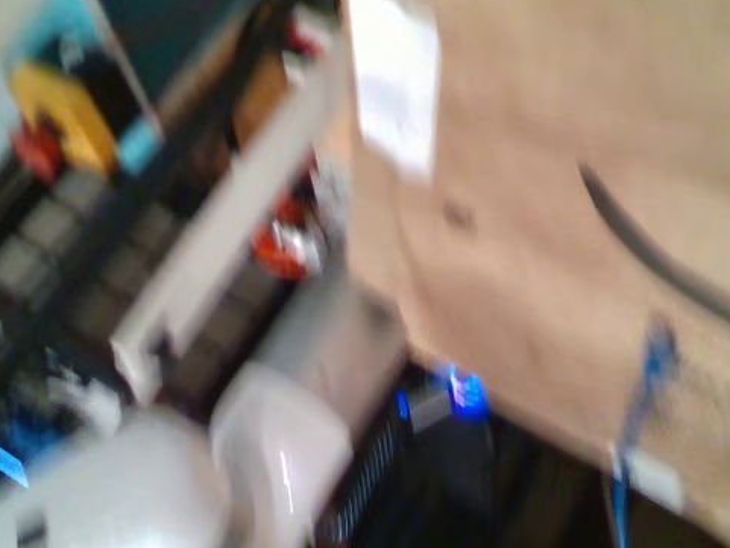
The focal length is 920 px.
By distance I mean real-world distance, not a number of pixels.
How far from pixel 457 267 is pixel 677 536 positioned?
87.70 inches

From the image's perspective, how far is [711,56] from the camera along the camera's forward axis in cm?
35.0

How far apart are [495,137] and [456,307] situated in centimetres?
18.0

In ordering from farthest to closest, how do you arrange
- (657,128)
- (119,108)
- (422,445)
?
1. (422,445)
2. (119,108)
3. (657,128)

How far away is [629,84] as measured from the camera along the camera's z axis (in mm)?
383

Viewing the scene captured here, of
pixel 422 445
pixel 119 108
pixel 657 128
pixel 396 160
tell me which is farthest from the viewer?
pixel 422 445

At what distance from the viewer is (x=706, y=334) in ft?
1.576

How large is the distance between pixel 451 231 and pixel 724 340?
0.532 ft

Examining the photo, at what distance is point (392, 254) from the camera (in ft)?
2.003

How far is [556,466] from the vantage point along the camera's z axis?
2.403 meters

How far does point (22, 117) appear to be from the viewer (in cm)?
76.8

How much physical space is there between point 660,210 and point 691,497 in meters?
0.280

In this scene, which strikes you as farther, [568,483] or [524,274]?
[568,483]

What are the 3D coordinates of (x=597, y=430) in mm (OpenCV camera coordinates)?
(160, 107, 633)

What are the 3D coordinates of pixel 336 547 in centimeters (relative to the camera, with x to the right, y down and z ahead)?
(-6.4, 60.7, 205.1)

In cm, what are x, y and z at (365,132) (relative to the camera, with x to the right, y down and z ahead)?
(0.0, -7.9, 52.1)

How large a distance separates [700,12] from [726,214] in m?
0.104

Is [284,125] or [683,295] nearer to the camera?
[683,295]

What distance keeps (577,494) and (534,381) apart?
74.92 inches

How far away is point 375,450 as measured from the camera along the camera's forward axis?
202.2 cm

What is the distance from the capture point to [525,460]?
233.1 centimetres

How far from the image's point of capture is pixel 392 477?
2.131 metres
